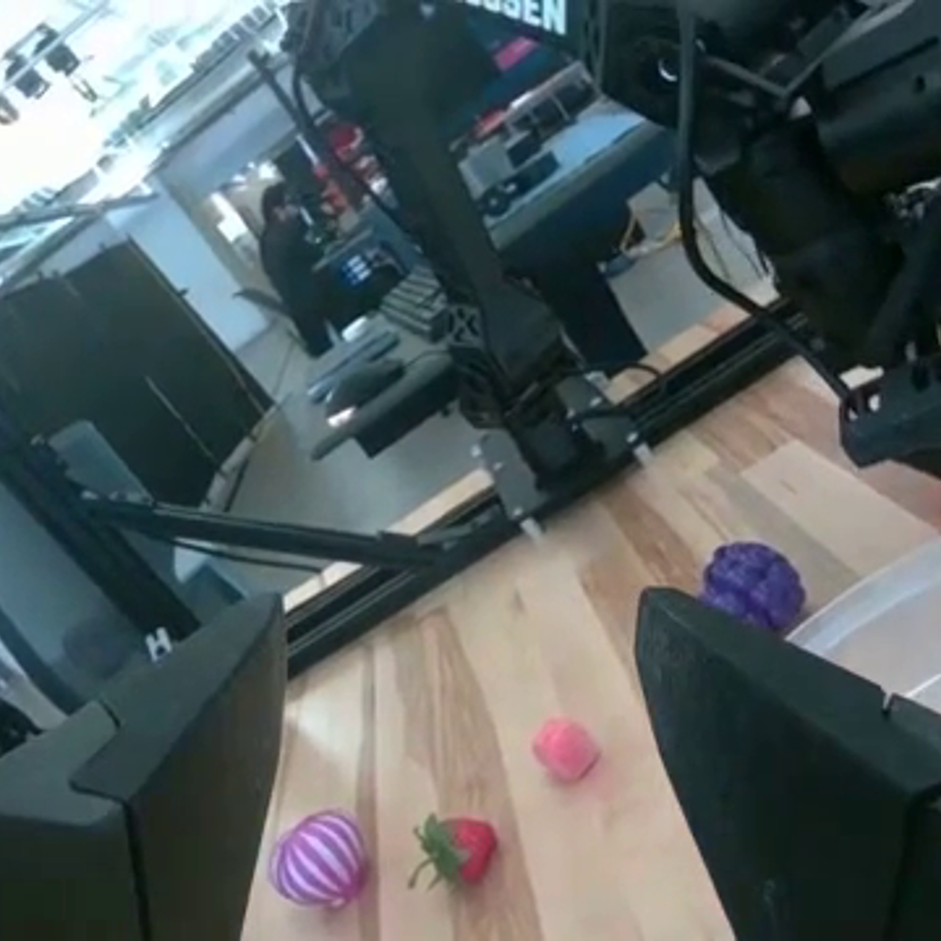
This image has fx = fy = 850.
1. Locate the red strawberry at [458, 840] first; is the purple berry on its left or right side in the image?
right
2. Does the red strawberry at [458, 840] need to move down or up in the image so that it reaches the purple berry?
up
